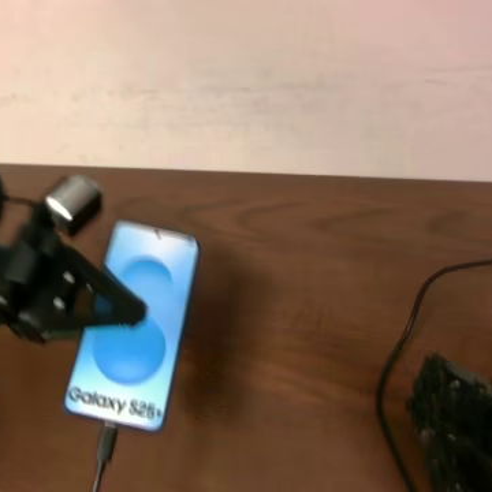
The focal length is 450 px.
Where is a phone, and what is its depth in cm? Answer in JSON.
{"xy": [119, 388], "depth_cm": 31.7}
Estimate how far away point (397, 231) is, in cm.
55.0
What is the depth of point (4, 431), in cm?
47.5
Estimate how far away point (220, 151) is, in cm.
68.4
